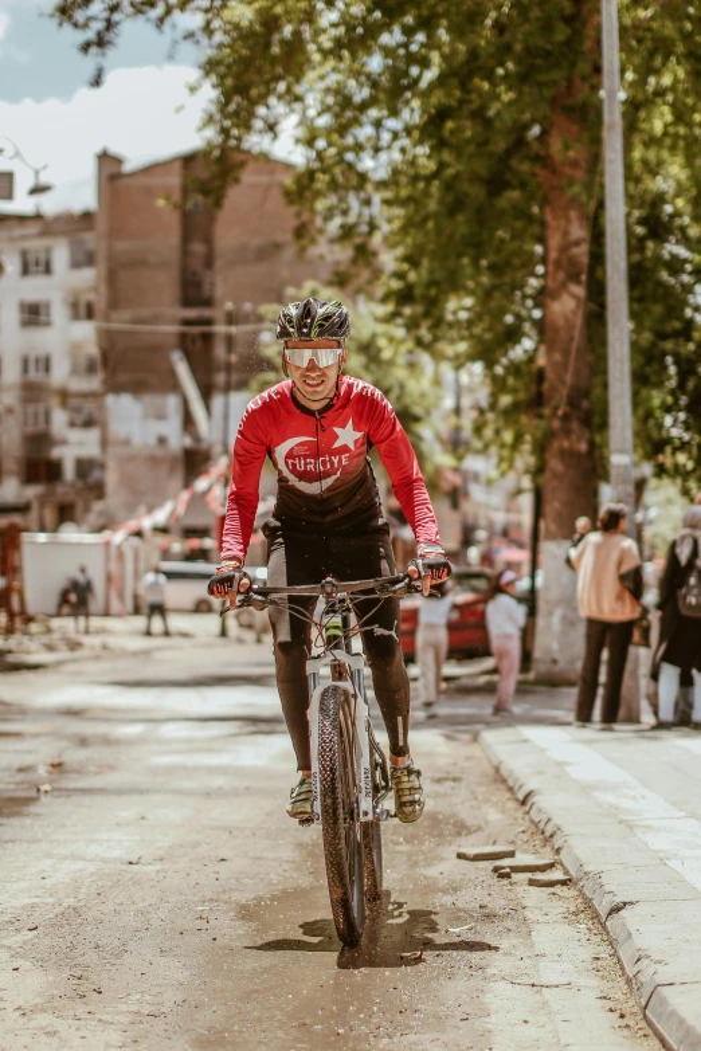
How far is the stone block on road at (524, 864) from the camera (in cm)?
665.6
